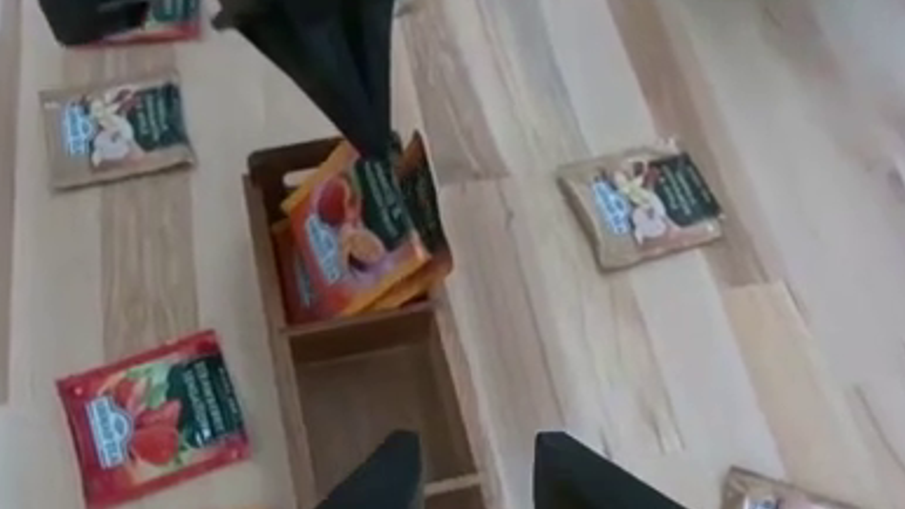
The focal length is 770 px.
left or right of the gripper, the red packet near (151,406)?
left
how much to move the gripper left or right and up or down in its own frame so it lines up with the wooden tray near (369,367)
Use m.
0.028 metres to the left, 0.090 metres down
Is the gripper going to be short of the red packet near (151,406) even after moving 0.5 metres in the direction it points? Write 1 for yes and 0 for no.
0
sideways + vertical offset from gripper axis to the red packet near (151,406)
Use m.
0.128 metres to the left, 0.103 metres down
